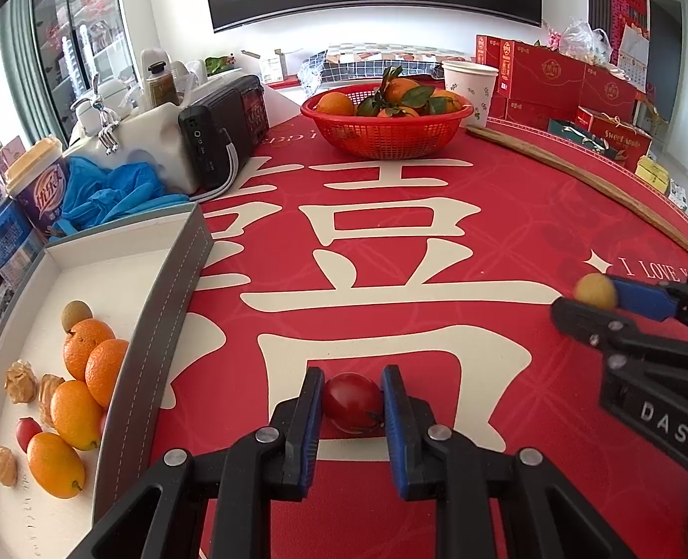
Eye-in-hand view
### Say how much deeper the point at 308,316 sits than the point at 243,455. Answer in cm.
From the viewpoint, the point at 308,316 is farther than the point at 243,455 by approximately 9.0 centimetres.

